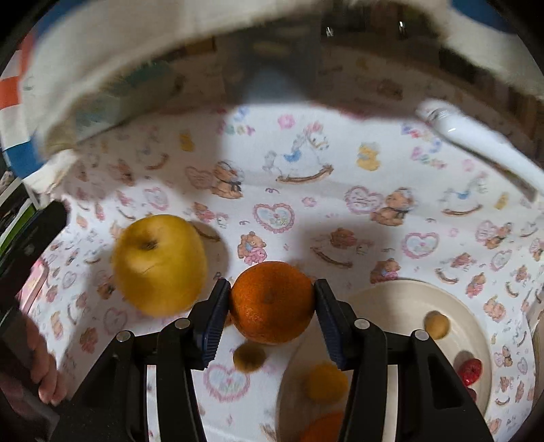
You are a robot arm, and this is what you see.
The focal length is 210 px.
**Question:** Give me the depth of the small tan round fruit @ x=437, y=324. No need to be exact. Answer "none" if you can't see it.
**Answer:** around 13 cm

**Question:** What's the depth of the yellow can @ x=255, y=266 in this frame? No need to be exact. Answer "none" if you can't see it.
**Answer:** none

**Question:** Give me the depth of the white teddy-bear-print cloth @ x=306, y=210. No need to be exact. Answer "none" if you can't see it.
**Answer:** around 16 cm

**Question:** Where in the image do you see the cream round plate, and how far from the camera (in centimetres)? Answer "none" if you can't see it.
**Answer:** x=401, y=295, 15 cm

